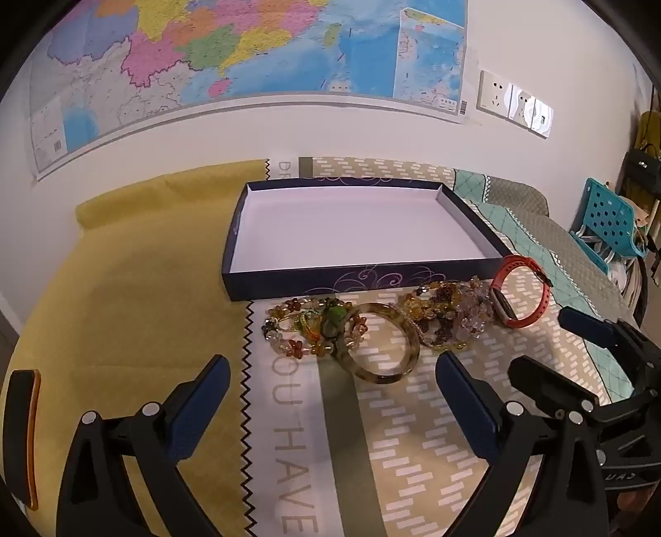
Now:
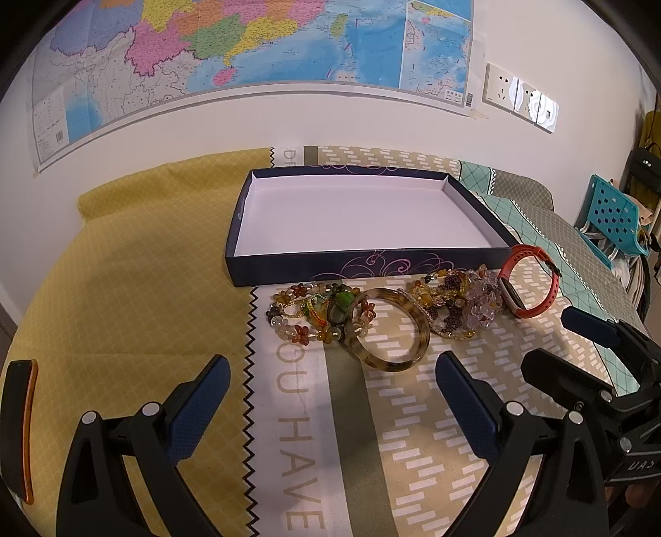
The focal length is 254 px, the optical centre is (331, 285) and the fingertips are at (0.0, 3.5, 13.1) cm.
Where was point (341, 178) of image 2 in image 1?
[335, 190]
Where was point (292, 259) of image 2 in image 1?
[286, 275]
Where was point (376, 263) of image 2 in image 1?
[368, 277]
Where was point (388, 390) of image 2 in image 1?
[379, 401]
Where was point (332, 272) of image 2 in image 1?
[325, 286]
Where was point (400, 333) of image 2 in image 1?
[391, 346]
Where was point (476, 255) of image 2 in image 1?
[468, 266]
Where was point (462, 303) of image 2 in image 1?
[452, 315]
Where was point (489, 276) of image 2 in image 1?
[481, 287]
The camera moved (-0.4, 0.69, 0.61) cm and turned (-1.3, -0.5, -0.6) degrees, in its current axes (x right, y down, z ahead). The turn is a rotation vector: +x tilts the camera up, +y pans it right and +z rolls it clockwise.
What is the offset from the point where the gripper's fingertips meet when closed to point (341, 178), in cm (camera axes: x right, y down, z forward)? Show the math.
In image 1: (335, 190)
Lens distortion: small
Without the rotation = (335, 190) rotated by (1.3, 0.5, 0.6) degrees = (338, 183)
Shift in y = 183 - 178 = 5 px, too small to triangulate
Depth by eye: about 32.8 cm
Right of the camera: about 1.5 cm
Down from the camera: about -14.7 cm
From the fingertips = (right, down, depth) - fingertips = (1.5, -14.7, 32.8) - (0.0, 3.5, 13.1) = (1.5, -18.2, 19.7) cm
Between the fingers? no
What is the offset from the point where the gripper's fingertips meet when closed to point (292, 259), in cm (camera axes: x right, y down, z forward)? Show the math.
In image 1: (286, 275)
Lens distortion: small
Without the rotation = (286, 275) rotated by (1.3, 0.5, 0.6) degrees = (288, 269)
Shift in y = 269 - 259 = 10 px
Pixels from centre = 269 - 285 = -16 px
Depth = (focal length * move down - pixels from centre * move ahead) / shift = (254 * 0.69 - (-16) * 0.61) / 10 = (175.26 - (-9.76)) / 10 = 185.02 / 10 = 18.5 cm
Right of the camera = (x - centre x) * depth / focal length = (292 - 331) * 18.5 / 254 = -2.8 cm
Down from the camera = (y - centre y) * depth / focal length = (259 - 285) * 18.5 / 254 = -1.9 cm
From the fingertips = (right, down, depth) - fingertips = (-2.8, -1.9, 18.5) - (0.0, 3.5, 13.1) = (-2.8, -5.4, 5.4) cm
Between the fingers? no
